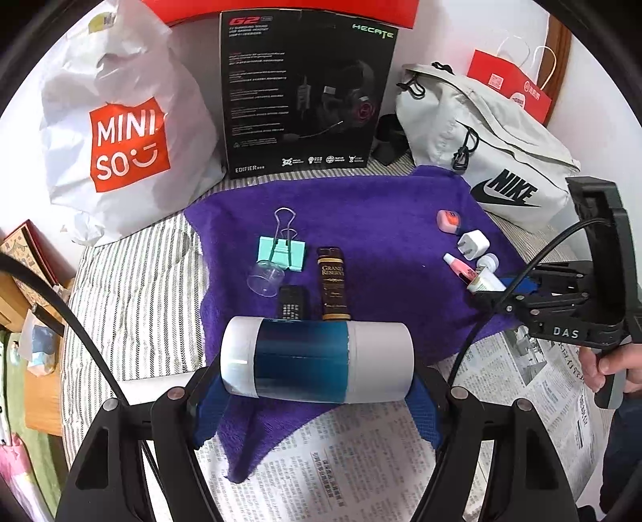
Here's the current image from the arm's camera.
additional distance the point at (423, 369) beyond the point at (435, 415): 0.9 inches.
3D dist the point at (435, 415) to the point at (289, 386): 2.1 inches.
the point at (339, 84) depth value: 9.1 inches.
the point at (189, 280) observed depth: 8.4 inches.
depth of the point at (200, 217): 8.5 inches.
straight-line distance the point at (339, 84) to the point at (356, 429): 14.0 inches.
